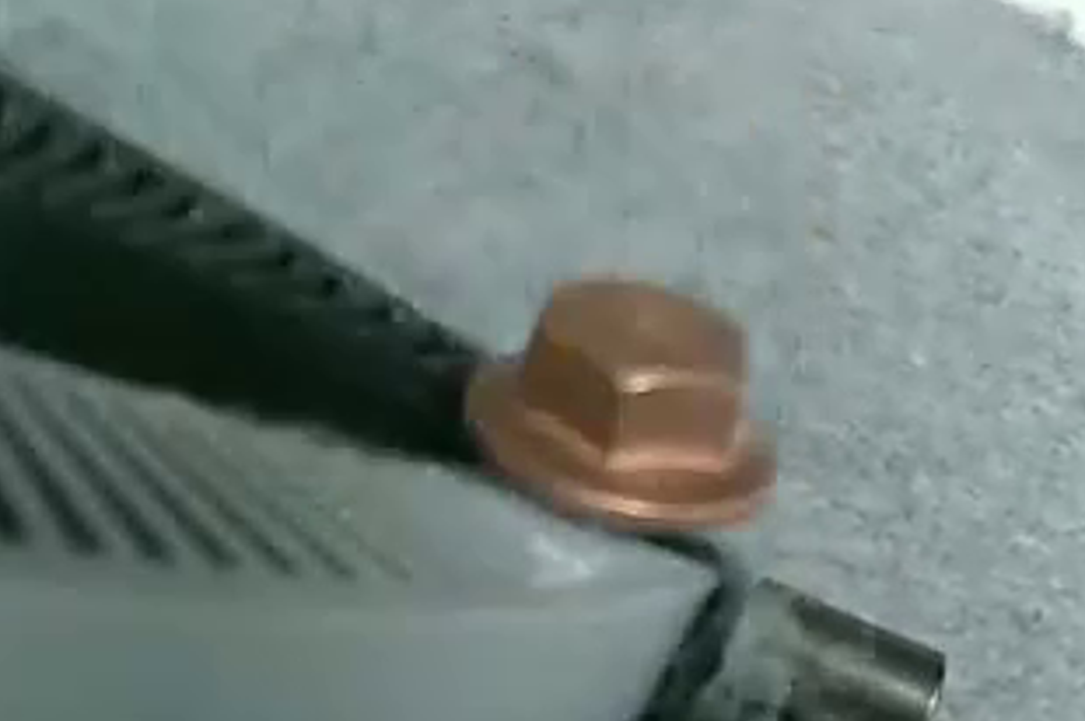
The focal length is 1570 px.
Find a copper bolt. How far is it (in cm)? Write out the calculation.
Pixel: (617, 418)
Edge pixels: (467, 404), (743, 404)
Span in the image = 743 - 467 = 276 px
Physical span ~ 2.1 cm
Distance = focal length * physical span / span in the image = 1570 * 2.1 / 276 = 11.9 cm
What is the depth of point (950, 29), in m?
0.47
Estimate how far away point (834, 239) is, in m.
0.37
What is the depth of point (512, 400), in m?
0.12
